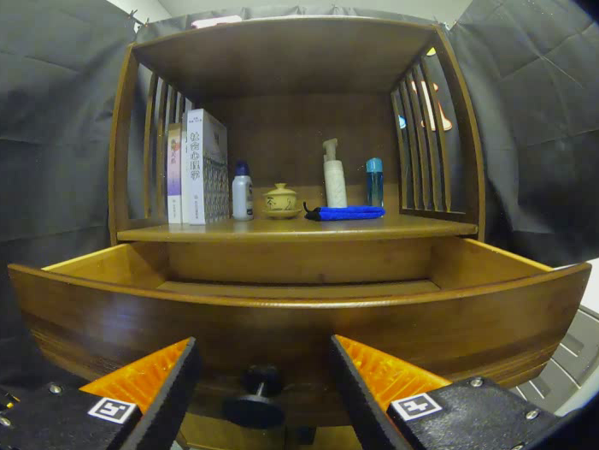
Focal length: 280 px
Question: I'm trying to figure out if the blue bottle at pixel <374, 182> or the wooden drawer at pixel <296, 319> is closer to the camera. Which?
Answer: That would be the wooden drawer.

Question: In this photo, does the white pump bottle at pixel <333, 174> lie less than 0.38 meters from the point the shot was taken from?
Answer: no

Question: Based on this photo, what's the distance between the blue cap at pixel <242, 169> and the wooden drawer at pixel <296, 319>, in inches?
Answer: Roughly 19.3 inches.

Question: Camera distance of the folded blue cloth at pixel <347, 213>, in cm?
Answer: The folded blue cloth at pixel <347, 213> sits about 54.1 centimeters away.

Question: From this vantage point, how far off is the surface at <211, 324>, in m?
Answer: Estimated at 0.143 meters.

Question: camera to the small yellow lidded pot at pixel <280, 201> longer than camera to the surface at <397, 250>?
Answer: yes

